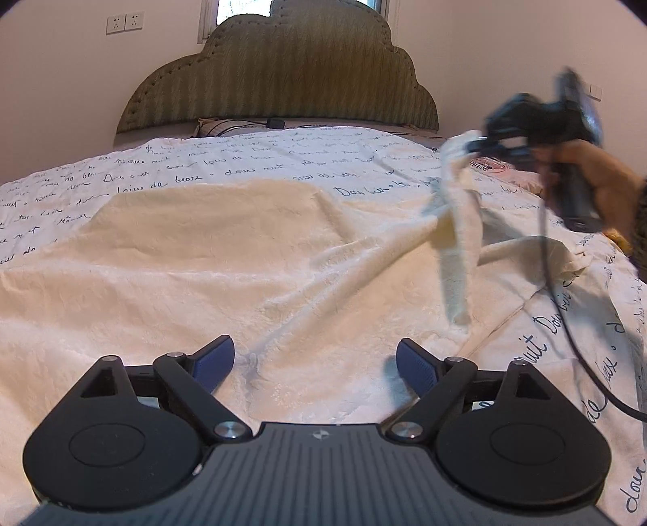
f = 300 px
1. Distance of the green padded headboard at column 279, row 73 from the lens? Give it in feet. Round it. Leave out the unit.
4
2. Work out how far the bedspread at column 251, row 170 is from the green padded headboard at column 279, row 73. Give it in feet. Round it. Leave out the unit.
4
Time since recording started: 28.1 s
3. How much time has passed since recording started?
28.1 s
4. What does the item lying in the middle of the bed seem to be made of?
It seems to be made of soft cream fabric.
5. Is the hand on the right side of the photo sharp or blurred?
Blurred, apparently by motion.
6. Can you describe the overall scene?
A bed with a curved, studded headboard stands against a pale wall, and its white bedding is printed with dark handwriting-style text. A large piece of cream cloth is spread over it, with one part lifted by a dark handheld device in someone's hand on the right. Two black gripper jaws with blue pads show at the bottom.
